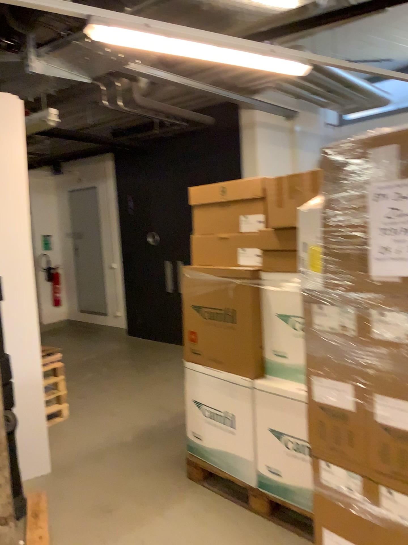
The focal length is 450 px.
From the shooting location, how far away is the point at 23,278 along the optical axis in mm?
2961

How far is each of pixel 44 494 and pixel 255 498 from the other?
133 cm

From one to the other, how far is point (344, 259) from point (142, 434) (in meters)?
2.61

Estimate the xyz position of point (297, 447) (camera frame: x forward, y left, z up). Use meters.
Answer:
(2.31, -0.48, -0.92)

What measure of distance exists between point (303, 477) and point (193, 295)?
1.18 meters

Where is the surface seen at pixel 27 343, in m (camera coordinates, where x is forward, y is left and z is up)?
(3.05, 1.19, -0.51)

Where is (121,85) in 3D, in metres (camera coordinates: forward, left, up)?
(3.88, 0.70, 1.55)

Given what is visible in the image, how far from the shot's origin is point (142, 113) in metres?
4.82

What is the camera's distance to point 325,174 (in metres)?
1.60

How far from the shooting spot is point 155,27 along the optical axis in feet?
8.27

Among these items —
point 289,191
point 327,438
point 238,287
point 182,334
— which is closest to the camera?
point 327,438

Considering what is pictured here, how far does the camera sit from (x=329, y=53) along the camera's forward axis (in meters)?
3.27

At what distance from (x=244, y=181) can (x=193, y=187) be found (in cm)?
40

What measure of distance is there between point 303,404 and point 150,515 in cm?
116

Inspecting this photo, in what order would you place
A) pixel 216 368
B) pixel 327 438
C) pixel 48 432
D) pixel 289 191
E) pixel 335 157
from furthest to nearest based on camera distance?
pixel 48 432 → pixel 216 368 → pixel 289 191 → pixel 327 438 → pixel 335 157

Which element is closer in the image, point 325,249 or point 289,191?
point 325,249

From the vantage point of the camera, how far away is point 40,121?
4035 millimetres

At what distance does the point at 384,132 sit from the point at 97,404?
3.64 m

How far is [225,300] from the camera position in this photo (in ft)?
8.67

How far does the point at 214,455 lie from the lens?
2.78 meters

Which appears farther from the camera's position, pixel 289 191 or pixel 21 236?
pixel 21 236

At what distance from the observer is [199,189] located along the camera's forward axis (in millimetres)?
2865

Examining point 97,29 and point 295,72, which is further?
point 295,72
